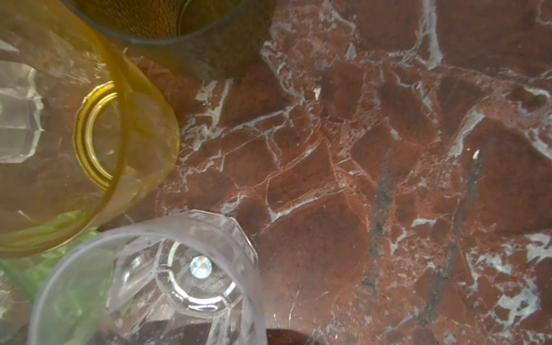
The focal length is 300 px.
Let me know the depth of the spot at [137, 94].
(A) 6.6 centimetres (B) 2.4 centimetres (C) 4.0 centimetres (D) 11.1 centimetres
(D)
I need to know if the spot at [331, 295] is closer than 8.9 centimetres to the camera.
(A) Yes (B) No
(B)
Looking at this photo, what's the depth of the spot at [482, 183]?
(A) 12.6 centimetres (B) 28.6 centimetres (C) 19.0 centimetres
(C)
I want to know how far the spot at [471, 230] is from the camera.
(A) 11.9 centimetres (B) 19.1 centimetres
(B)
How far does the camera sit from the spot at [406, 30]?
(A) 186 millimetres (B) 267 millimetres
(A)
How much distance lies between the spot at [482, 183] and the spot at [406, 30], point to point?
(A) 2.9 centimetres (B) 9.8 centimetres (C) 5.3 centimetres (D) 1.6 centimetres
(B)
